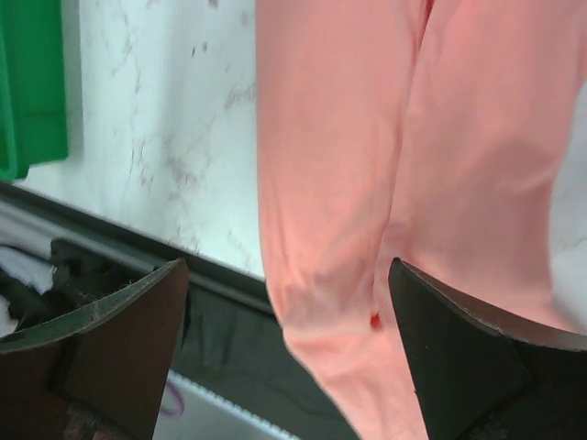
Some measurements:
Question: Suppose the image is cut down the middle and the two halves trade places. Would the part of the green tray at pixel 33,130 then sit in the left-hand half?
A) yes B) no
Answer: B)

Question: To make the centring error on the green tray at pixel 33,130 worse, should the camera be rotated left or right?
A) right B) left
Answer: A)

